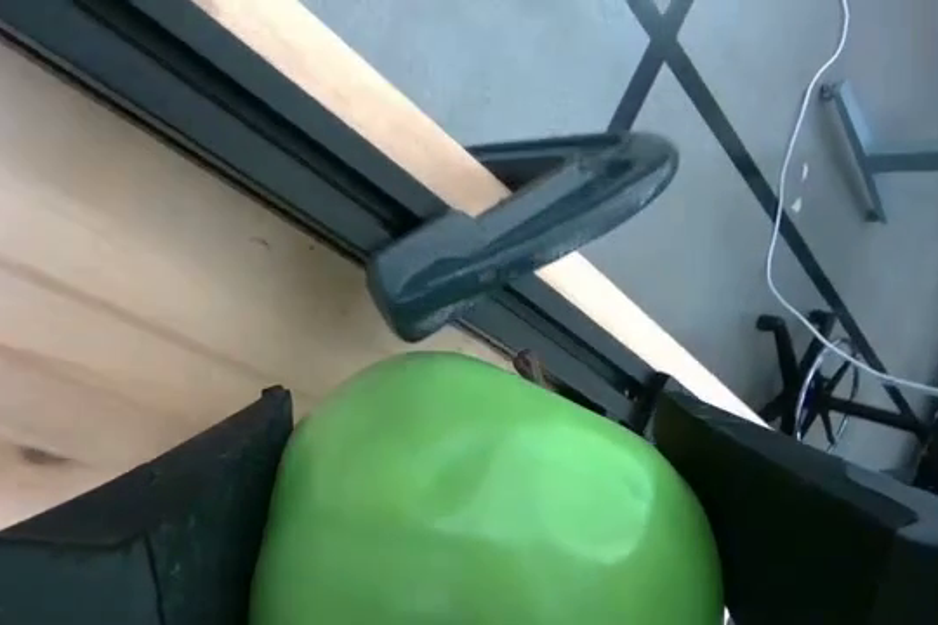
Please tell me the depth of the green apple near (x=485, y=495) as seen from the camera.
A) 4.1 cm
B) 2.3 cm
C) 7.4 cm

C

